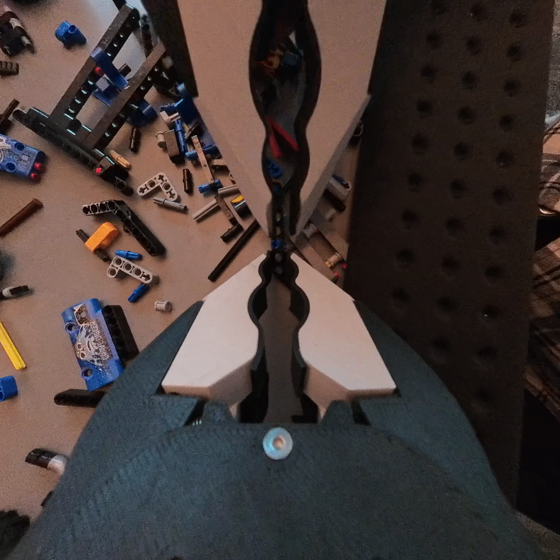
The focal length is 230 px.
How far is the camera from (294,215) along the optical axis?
0.370ft

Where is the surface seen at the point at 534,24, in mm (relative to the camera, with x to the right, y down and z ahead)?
(146, -147, 135)

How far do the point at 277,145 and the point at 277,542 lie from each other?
0.17 meters

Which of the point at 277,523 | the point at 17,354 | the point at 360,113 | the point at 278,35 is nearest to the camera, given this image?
the point at 277,523

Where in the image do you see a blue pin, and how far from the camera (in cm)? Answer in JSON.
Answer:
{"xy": [276, 243], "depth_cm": 13.8}

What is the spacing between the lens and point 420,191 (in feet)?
0.42

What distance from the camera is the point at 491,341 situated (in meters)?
0.12

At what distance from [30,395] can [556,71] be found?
1.60m

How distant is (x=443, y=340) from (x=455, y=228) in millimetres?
60

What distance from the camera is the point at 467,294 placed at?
0.12m

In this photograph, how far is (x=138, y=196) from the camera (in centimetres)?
16.9

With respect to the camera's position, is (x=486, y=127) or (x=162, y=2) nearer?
(x=162, y=2)

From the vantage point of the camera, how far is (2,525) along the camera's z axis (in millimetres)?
144

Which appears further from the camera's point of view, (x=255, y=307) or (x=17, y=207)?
(x=17, y=207)

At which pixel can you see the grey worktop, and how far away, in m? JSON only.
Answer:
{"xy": [60, 272], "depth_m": 0.169}

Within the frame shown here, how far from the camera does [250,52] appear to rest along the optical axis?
0.07 meters

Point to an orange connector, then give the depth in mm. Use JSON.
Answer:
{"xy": [101, 239], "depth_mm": 160}

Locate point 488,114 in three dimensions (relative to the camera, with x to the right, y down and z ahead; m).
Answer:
(0.116, -0.092, 0.131)

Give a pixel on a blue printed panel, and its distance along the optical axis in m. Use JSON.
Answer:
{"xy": [91, 342], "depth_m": 0.151}

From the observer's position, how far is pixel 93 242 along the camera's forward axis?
0.525ft

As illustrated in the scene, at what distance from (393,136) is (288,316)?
122 millimetres
